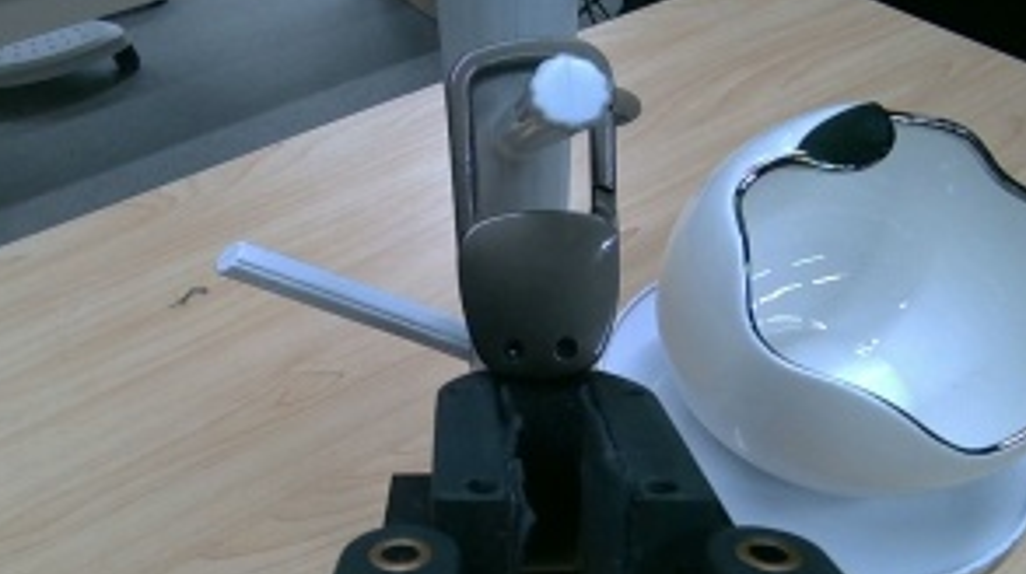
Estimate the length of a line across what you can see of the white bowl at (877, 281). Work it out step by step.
Actual span ≈ 13.6 cm
Opposite edges: (751, 461), (993, 166)
Span in pixels = sqrt((993 - 751)^2 + (461 - 166)^2) = 382 px
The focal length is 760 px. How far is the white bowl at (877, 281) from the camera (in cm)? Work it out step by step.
Depth = focal length * actual span / span in pixels = 760 * 13.6 / 382 = 27.1 cm
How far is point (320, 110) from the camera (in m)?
1.590
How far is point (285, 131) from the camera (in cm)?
154.1
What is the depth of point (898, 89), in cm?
46.9
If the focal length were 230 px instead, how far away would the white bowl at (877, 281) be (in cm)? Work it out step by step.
Depth = focal length * actual span / span in pixels = 230 * 13.6 / 382 = 8.2 cm
